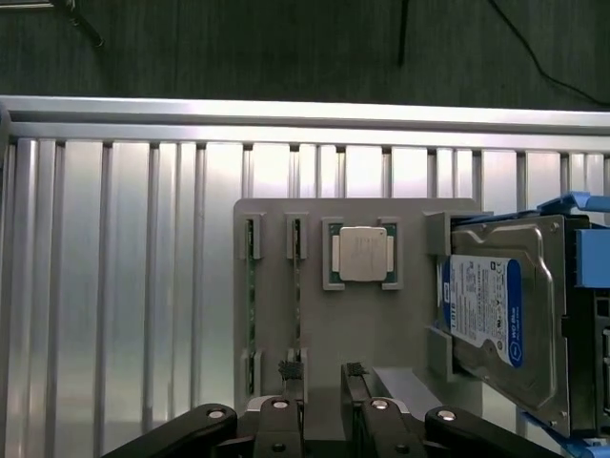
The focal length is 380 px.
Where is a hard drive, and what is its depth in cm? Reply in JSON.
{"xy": [518, 317], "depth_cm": 19.9}
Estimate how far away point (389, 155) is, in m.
0.329
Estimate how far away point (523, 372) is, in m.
0.195
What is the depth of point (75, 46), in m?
1.166
